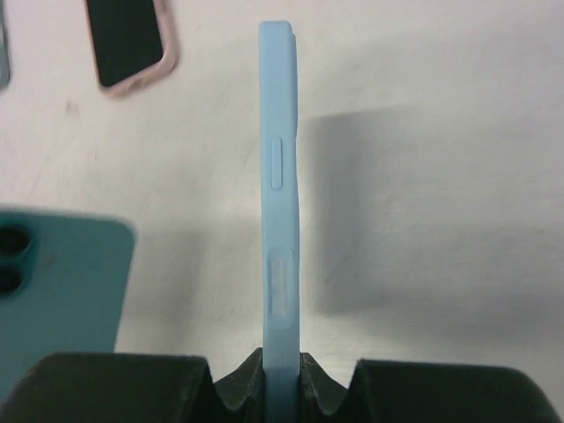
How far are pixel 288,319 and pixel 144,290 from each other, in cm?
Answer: 20 cm.
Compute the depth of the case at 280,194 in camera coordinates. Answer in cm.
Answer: 10 cm.
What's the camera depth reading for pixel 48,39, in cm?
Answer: 27 cm.
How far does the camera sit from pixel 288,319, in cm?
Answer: 10 cm.
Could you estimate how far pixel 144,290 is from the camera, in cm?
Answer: 27 cm.
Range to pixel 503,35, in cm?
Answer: 17 cm.
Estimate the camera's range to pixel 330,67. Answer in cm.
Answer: 20 cm.
